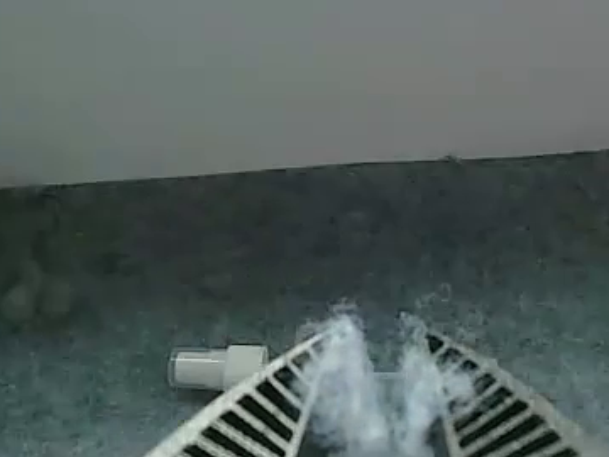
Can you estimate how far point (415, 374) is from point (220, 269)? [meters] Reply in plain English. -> Best guess: 0.308 metres.
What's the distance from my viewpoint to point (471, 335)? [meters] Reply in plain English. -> That's 0.379 metres.
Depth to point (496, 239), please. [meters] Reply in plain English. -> The camera is 0.430 metres from point (496, 239).
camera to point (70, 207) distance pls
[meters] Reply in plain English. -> Looks like 0.446 metres.
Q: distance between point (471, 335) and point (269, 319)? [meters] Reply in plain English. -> I'd say 0.102 metres.
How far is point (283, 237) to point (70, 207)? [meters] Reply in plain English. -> Looks like 0.120 metres.
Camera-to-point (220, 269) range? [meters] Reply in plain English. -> The camera is 0.411 metres from point (220, 269).
